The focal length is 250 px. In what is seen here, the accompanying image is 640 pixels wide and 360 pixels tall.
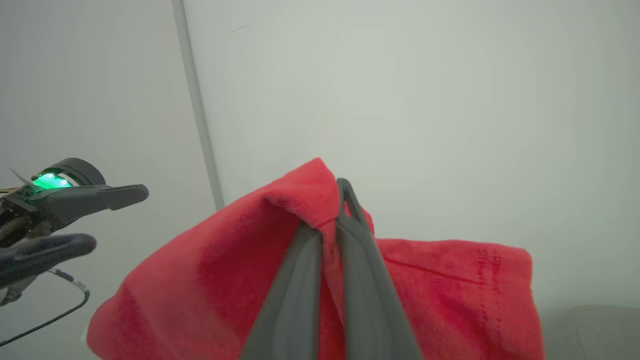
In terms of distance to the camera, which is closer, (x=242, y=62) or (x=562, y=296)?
(x=562, y=296)

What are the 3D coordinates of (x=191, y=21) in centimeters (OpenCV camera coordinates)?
(-36.1, -43.6, 67.7)

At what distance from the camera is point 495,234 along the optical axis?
1.428 ft

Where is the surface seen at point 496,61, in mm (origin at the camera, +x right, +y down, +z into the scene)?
(270, -179, 373)

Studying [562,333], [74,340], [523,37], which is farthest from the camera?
[74,340]

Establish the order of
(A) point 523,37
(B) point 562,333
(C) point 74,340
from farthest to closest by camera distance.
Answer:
(C) point 74,340
(B) point 562,333
(A) point 523,37

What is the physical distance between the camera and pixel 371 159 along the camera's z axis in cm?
52.2

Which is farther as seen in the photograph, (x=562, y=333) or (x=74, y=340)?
(x=74, y=340)

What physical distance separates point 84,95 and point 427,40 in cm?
70.7

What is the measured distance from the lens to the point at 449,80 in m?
0.413

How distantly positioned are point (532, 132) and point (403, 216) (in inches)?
10.19

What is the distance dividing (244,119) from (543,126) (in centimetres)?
63.6

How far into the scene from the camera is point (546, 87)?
1.148ft

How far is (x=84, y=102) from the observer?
1.710ft

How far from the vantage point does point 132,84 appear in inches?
22.94

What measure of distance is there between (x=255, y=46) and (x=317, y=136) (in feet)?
0.879

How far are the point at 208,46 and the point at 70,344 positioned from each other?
0.789 meters

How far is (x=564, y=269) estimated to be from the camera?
0.391 meters

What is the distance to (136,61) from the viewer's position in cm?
58.4

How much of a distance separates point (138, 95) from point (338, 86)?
0.492 metres

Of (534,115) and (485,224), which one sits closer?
(534,115)

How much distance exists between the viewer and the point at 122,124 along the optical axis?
576mm

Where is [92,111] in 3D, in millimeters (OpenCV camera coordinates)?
(-507, -148, 530)
